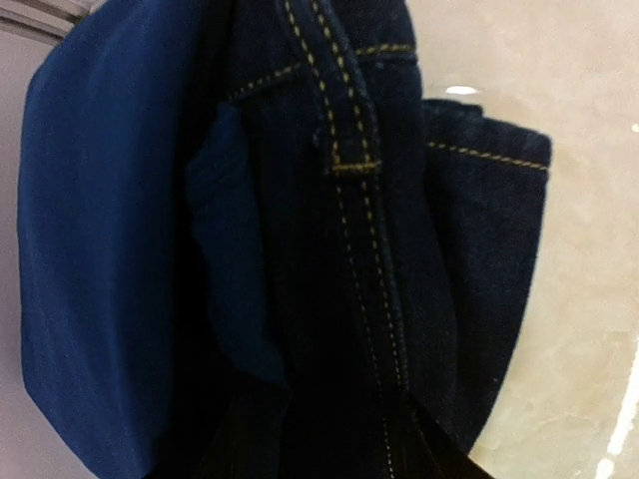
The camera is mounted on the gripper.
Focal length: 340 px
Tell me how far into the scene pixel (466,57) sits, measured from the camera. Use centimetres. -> 11.3 cm
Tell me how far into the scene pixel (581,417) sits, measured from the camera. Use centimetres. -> 10.6 cm
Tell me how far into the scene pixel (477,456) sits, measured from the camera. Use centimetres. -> 12.2 cm
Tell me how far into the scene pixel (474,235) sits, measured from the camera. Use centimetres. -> 9.4 cm
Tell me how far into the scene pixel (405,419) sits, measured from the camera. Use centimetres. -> 7.6 cm
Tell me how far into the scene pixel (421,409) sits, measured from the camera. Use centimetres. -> 7.9 cm
